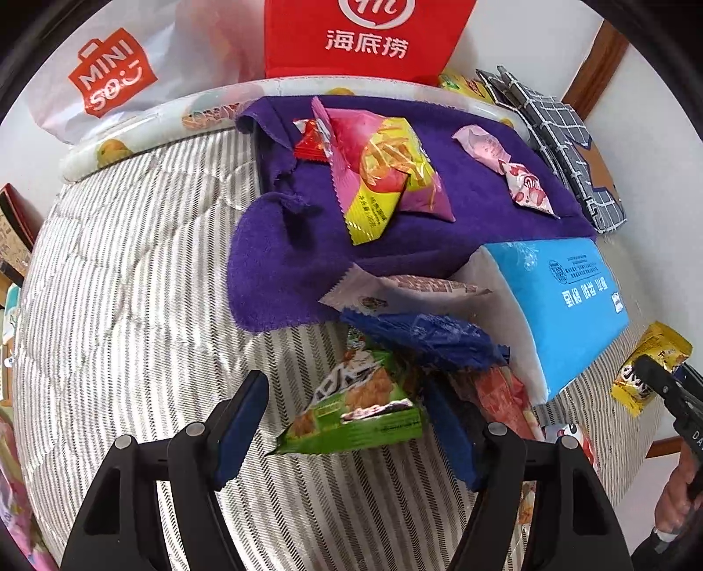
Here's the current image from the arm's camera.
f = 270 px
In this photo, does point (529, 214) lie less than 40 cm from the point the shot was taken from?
yes

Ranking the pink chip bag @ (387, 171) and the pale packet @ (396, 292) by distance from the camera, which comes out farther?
the pink chip bag

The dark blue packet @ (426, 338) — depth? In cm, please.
9.1 cm

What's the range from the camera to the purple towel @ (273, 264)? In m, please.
0.120 m

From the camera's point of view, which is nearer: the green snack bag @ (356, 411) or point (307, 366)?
the green snack bag @ (356, 411)

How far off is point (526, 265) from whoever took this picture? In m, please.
0.118 m

